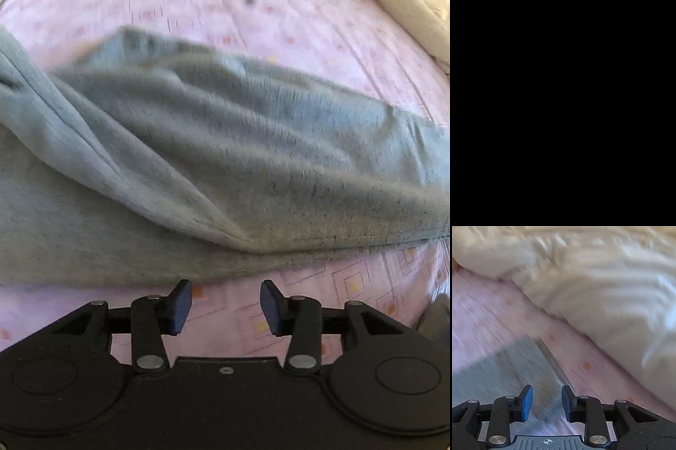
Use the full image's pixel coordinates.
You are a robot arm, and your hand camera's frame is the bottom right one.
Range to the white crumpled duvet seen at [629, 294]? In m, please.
0.22 m

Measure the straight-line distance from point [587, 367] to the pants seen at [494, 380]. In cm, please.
14 cm

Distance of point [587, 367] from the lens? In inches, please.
9 in

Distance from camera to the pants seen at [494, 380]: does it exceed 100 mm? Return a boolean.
true

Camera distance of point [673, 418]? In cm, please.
17 cm

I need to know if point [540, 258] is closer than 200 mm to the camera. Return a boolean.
false

